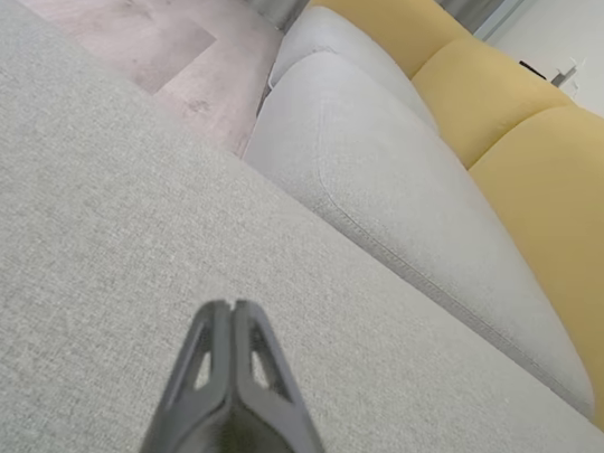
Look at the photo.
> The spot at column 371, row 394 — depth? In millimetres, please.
about 288 millimetres
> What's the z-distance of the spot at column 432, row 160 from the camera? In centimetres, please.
about 112.5 centimetres
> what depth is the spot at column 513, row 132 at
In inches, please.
about 65.7 inches
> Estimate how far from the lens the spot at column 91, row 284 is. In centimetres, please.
about 21.1 centimetres
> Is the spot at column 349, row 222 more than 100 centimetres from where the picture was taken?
nope
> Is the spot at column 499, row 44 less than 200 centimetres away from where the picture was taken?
nope
